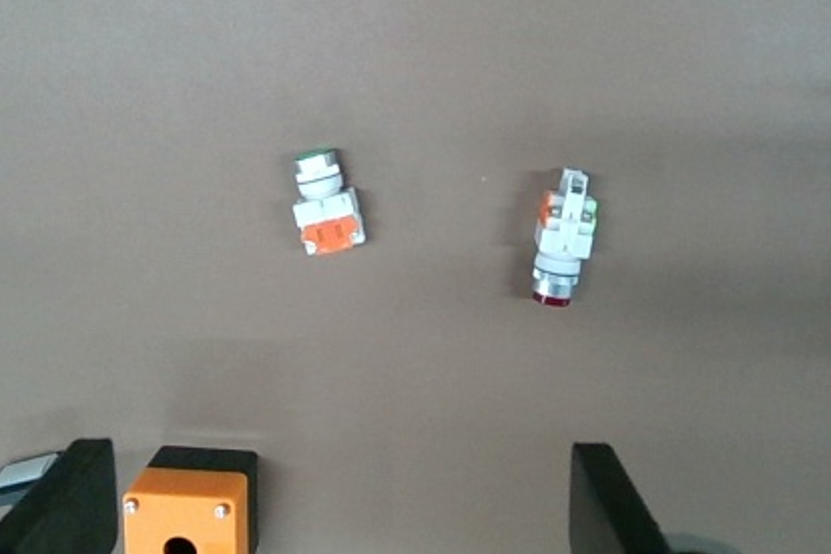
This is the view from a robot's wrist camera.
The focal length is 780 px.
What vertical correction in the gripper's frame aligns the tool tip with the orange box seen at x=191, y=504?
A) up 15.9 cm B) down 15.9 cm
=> B
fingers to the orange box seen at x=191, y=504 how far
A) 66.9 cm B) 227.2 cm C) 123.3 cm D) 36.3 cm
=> D
